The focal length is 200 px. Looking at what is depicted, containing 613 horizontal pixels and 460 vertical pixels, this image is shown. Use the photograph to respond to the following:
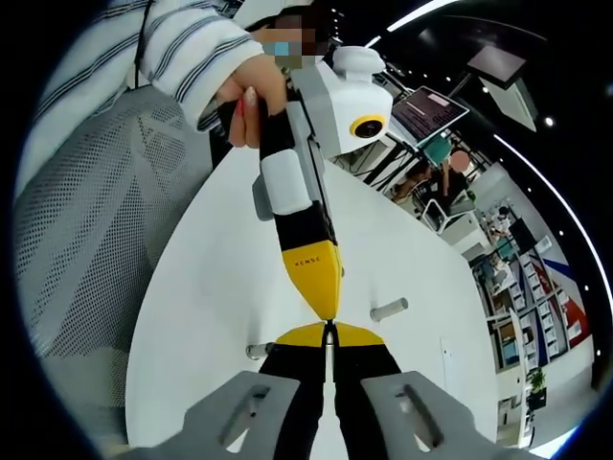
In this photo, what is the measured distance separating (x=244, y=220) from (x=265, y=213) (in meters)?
0.176

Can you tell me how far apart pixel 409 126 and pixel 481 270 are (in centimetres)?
388.2

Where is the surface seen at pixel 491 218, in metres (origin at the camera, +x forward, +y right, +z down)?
(3.649, 4.259, -0.390)

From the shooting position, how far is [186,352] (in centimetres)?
14.5

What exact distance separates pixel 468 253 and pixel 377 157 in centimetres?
274.3

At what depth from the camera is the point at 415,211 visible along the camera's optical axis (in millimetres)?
2241

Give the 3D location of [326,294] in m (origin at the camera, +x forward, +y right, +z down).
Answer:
(0.103, 0.004, 0.032)

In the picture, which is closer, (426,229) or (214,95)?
(214,95)

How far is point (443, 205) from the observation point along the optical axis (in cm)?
188.1

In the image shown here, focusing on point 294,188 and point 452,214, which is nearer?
point 294,188

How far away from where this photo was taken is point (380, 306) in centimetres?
33.7

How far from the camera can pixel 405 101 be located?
681 millimetres

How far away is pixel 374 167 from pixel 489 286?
3.553m

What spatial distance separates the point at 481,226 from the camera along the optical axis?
336.0 centimetres

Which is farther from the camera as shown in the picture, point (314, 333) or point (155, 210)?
point (155, 210)

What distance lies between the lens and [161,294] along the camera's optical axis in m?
0.161

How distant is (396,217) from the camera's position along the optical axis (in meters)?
0.592

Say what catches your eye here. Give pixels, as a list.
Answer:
- cotter pin (329,331)
- person (182,53)
